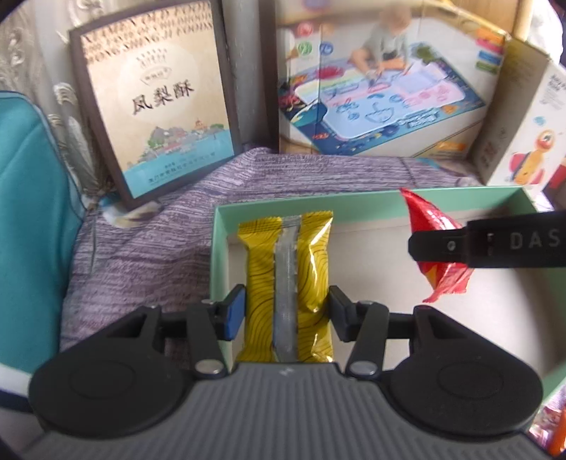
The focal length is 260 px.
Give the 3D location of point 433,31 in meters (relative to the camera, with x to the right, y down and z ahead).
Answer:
(0.166, -0.219, 0.197)

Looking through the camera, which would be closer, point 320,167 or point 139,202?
point 139,202

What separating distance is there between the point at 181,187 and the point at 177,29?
190 mm

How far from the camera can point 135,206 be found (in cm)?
28.1

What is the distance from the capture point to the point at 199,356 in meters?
0.064

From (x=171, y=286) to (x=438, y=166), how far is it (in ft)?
1.255

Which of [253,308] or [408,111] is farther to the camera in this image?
[408,111]

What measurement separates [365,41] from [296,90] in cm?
9.6

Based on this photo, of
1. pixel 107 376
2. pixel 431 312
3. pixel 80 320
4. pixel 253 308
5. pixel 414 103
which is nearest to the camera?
pixel 107 376

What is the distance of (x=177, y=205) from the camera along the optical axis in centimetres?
26.0

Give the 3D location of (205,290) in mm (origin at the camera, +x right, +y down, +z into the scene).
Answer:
(-70, 55, 219)

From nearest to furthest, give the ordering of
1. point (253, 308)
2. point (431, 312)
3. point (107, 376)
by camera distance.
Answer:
point (107, 376)
point (431, 312)
point (253, 308)

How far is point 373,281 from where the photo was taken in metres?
0.229

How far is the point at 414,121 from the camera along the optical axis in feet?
0.984

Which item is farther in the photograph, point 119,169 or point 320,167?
point 320,167

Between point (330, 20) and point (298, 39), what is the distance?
3.9cm

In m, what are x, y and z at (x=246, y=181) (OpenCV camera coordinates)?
(-0.048, -0.056, 0.316)

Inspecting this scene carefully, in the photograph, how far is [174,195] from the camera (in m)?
0.289

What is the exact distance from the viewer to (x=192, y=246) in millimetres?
252

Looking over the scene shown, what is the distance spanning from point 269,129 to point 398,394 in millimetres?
330

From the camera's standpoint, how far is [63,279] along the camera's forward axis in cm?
24.3

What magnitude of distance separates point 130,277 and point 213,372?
21.3 centimetres

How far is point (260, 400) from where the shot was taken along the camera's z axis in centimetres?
4.9
